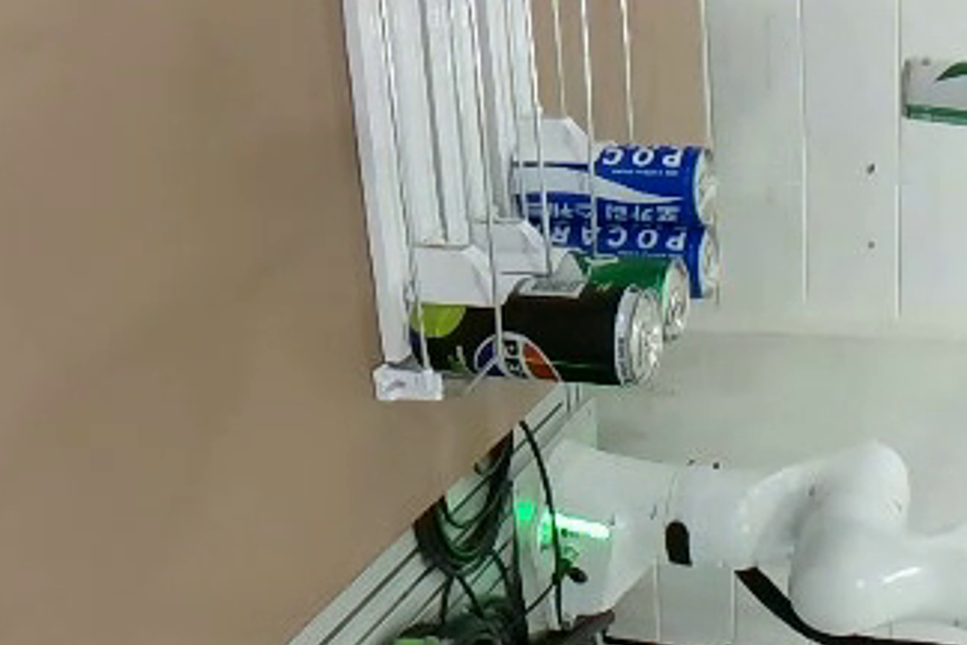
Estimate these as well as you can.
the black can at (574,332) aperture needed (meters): 0.05
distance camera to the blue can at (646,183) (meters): 0.70
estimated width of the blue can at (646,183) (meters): 0.05
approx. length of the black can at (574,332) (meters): 0.14
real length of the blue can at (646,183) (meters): 0.14
